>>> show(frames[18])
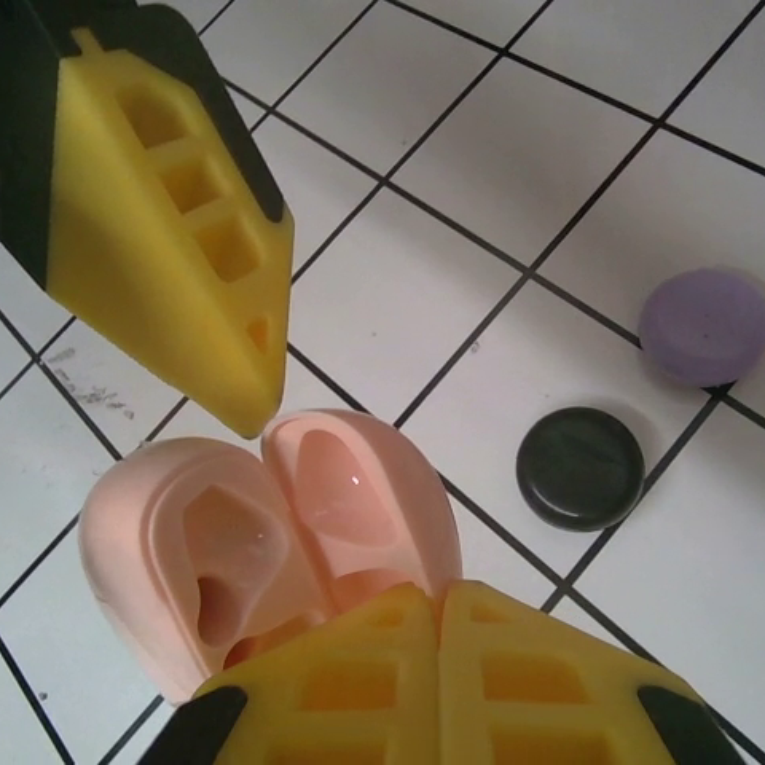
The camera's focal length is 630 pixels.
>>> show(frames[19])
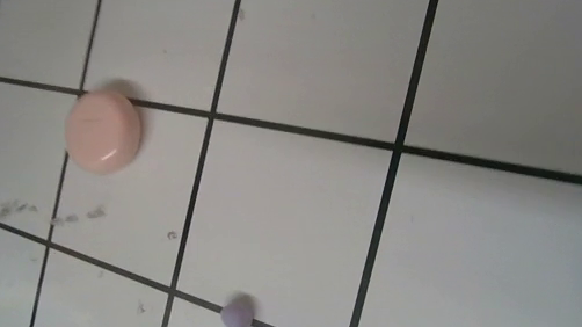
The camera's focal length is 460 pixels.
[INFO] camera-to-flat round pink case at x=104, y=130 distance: 26.0 centimeters
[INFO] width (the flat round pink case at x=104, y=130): 4.8 centimeters
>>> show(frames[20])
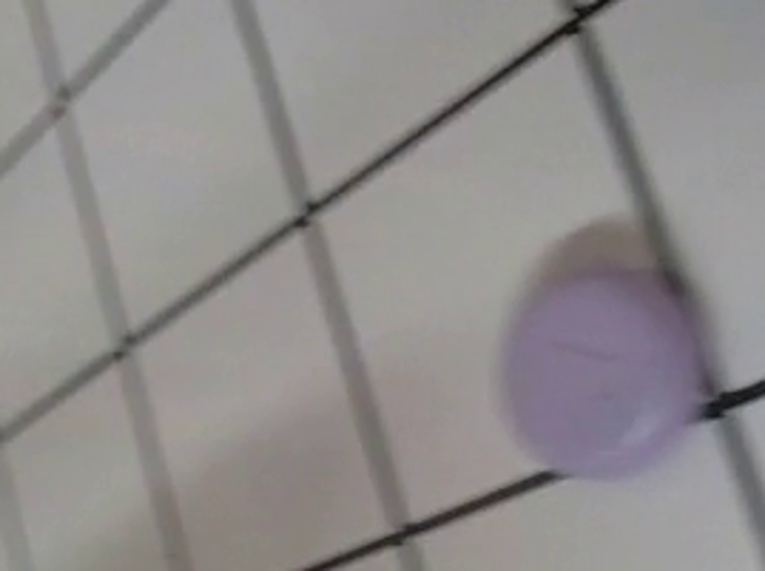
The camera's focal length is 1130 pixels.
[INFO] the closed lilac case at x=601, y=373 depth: 24.9 centimeters
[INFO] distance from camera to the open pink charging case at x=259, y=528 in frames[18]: 8.5 centimeters
